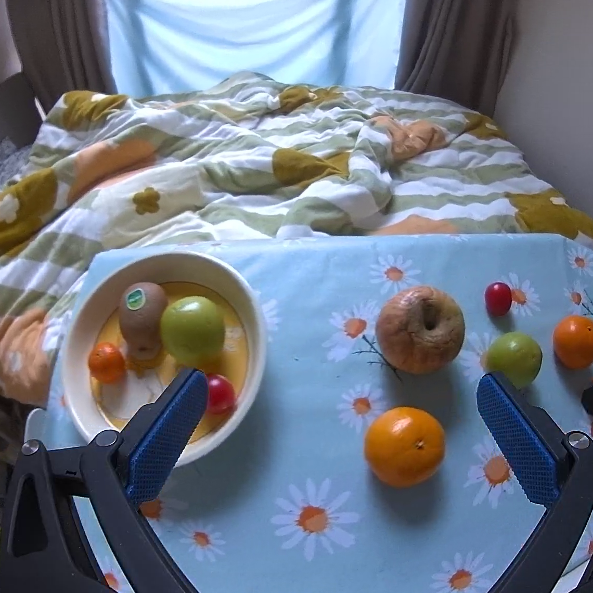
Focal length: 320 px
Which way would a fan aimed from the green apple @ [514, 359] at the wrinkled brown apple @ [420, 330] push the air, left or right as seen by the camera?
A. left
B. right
A. left
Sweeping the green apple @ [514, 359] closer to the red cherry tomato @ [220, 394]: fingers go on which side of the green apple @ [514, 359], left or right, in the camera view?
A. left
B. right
B. right
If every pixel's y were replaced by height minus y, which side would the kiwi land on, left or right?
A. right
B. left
B. left
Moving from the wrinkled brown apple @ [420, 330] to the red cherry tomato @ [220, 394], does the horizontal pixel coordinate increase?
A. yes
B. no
B. no
